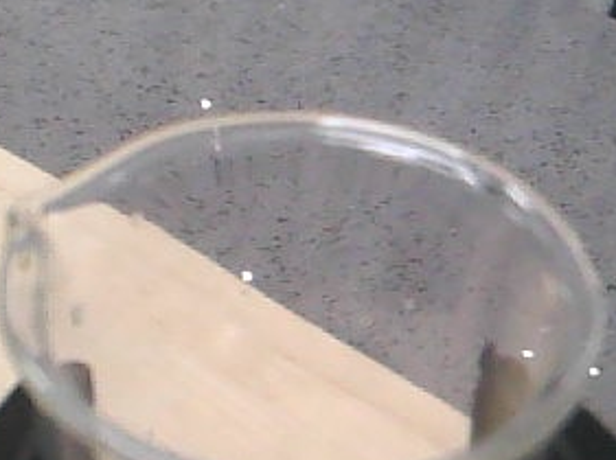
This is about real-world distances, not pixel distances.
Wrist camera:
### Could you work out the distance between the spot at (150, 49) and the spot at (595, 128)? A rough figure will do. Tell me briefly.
I get 0.20 meters.

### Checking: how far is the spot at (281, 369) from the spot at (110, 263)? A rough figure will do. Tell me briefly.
That's roughly 0.03 meters.

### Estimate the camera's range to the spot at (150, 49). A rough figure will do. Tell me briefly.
About 0.47 meters.

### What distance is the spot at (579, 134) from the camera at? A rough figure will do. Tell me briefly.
It's 0.48 meters away.

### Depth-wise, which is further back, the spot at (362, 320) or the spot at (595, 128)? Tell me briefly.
That would be the spot at (595, 128).

